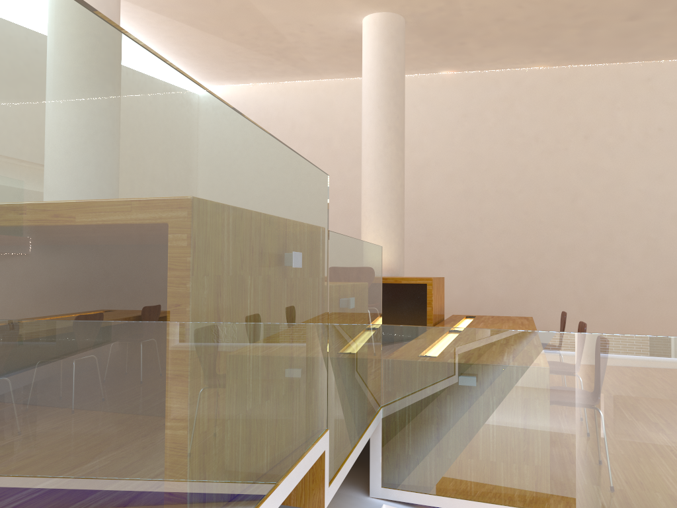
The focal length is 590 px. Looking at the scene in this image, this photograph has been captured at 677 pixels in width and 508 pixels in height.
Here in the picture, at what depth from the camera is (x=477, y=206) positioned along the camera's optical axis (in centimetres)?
707

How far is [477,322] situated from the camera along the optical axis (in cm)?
497

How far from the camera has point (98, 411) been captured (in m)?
0.67

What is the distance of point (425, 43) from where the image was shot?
6382mm

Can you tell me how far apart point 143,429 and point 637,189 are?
22.6 ft

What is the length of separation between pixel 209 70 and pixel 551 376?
630cm

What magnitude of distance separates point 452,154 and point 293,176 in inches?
238

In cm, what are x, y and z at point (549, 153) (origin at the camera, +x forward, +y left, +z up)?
(684, -246, 118)

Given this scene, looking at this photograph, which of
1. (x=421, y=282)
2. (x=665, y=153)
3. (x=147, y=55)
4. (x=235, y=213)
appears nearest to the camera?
(x=147, y=55)

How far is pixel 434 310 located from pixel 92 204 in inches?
166

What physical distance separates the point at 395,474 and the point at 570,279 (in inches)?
185

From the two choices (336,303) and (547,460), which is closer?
(336,303)

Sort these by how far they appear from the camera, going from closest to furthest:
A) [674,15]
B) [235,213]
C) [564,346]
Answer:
[235,213]
[564,346]
[674,15]

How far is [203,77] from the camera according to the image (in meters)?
7.81

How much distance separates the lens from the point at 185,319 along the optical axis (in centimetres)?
87

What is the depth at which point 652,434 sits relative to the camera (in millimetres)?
2375

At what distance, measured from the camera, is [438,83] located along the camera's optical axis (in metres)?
7.25

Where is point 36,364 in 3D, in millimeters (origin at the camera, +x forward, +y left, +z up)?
(572, 294, -107)

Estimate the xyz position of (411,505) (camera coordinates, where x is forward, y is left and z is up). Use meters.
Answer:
(2.75, -0.34, -1.18)

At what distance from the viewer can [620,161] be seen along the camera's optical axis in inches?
261

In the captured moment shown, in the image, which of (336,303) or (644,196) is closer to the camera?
(336,303)

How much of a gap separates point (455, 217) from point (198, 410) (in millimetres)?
6471

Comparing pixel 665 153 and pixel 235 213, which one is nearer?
pixel 235 213
